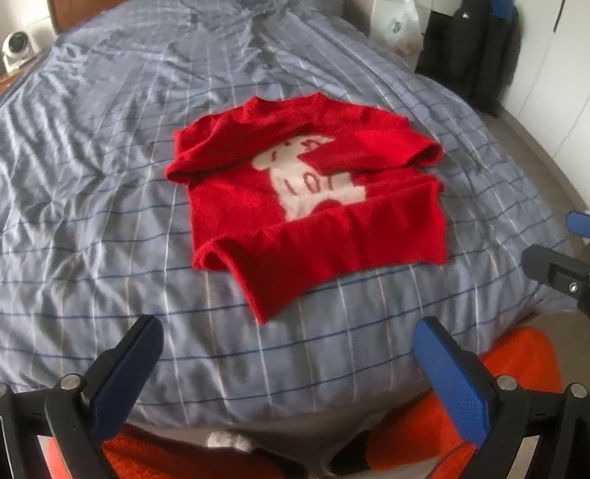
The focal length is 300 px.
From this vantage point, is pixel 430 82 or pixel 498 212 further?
pixel 430 82

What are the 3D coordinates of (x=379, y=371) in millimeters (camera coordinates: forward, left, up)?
(321, -100, -157)

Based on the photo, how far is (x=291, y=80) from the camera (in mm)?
609

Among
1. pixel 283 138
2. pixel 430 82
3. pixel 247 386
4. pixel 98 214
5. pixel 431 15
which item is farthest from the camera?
pixel 431 15

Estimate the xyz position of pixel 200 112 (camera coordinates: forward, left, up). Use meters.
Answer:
(0.524, 0.184, 0.247)

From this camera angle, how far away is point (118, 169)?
0.420 m

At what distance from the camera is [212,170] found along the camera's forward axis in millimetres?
414

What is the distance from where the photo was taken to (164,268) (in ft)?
1.069

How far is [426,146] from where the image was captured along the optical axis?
42.2cm

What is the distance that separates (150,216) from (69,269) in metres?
0.138

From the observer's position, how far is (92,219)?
14.05 inches

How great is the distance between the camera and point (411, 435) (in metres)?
0.417

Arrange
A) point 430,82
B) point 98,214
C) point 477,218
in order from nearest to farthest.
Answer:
point 98,214, point 477,218, point 430,82

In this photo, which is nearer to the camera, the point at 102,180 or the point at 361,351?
the point at 361,351

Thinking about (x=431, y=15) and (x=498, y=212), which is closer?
(x=498, y=212)

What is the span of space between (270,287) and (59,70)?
1.173 metres

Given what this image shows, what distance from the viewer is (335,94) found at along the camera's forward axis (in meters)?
0.589

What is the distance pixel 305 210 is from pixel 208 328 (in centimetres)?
18.5

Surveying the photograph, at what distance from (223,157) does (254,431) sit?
64.6 cm

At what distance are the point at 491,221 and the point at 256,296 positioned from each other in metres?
0.399

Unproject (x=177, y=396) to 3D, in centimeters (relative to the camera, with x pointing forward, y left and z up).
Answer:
(27.7, 12.7, -17.3)

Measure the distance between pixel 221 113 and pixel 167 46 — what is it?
1.862 ft

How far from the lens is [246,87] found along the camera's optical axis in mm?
570
